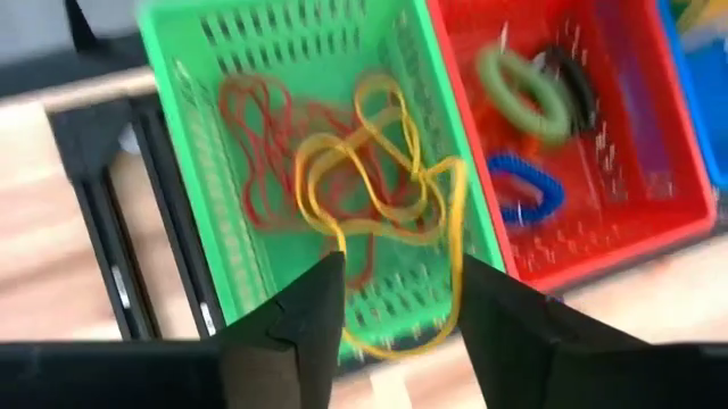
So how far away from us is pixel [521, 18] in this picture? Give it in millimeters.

213 mm

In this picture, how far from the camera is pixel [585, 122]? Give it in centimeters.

21.2 cm

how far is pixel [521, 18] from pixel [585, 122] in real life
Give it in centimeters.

7.1 cm

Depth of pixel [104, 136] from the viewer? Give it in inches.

11.4 in

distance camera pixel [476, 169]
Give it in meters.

0.158 m

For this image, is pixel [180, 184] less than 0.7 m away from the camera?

yes

